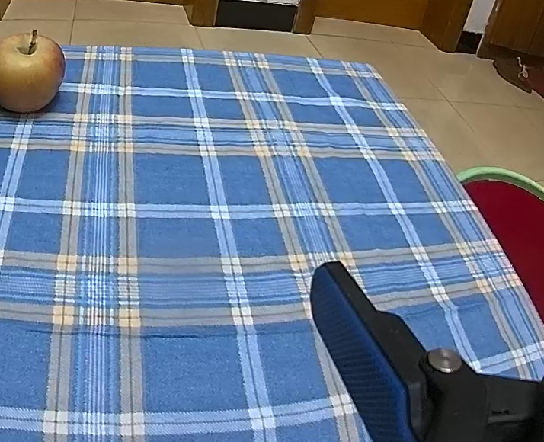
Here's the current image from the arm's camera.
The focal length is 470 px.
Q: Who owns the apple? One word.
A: Unknown
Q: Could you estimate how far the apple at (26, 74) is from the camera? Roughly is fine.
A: 317 millimetres
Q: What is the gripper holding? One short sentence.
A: The gripper isn't holding anything.
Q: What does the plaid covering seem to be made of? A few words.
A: Woven fabric
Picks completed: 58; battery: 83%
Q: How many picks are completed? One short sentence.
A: 58 picks are completed.
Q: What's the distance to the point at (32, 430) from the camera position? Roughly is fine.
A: 193 millimetres
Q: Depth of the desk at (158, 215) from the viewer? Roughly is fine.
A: 315 millimetres
